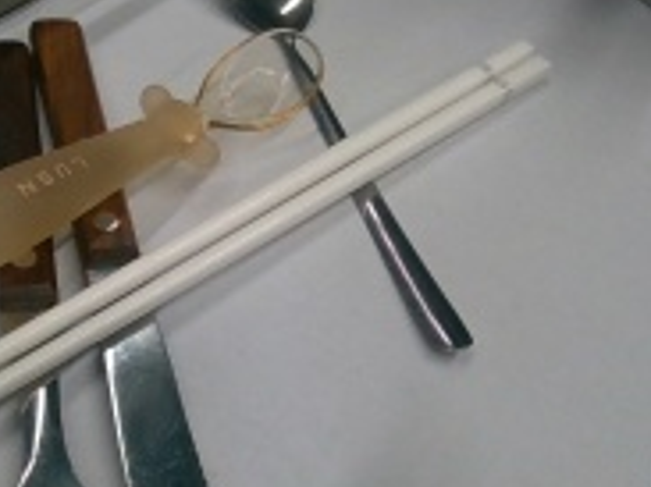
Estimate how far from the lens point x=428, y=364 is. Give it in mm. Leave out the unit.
184

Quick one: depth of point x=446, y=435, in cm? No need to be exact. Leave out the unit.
17

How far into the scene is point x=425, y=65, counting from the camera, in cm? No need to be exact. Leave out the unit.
28

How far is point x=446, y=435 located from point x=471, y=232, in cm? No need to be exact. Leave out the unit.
7

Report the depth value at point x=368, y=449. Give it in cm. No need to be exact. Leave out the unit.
16

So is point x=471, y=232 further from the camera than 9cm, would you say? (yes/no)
yes

